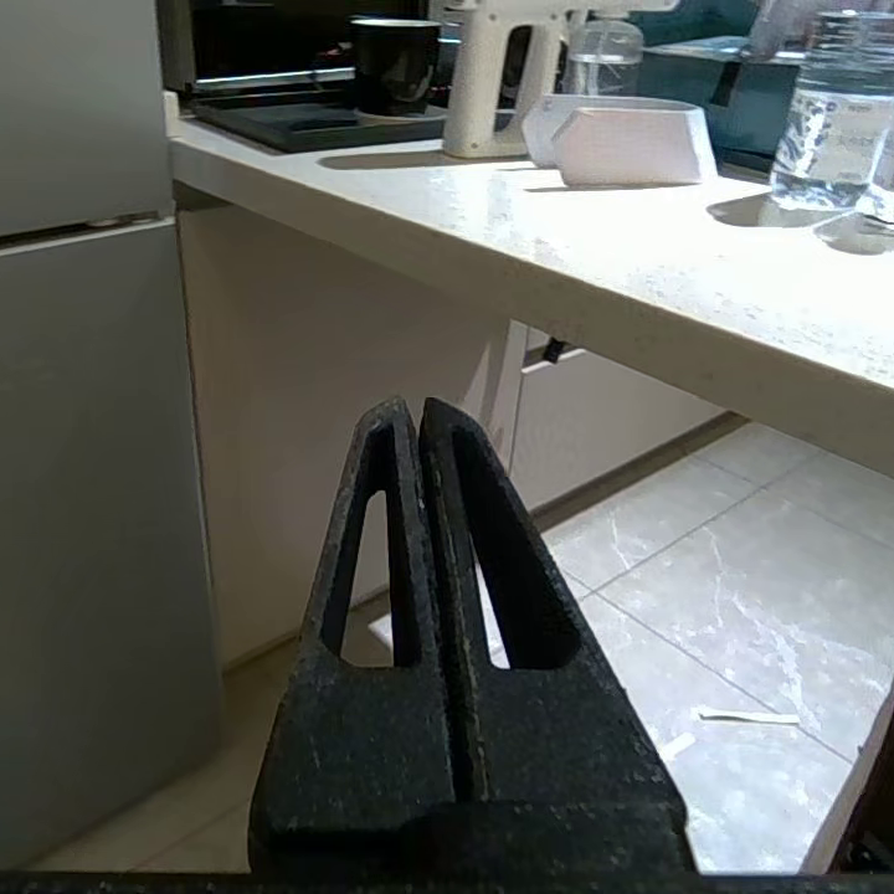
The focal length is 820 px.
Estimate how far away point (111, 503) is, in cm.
86.9
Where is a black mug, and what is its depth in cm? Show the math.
Pixel: (391, 41)
Endpoints: (355, 67), (433, 67)
Span in the image = 433 - 355 = 78 px
Real span ~ 8.0 cm
Depth = focal length * real span / span in the image = 820 * 8.0 / 78 = 84.1 cm
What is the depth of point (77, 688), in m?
0.947
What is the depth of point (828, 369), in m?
0.380
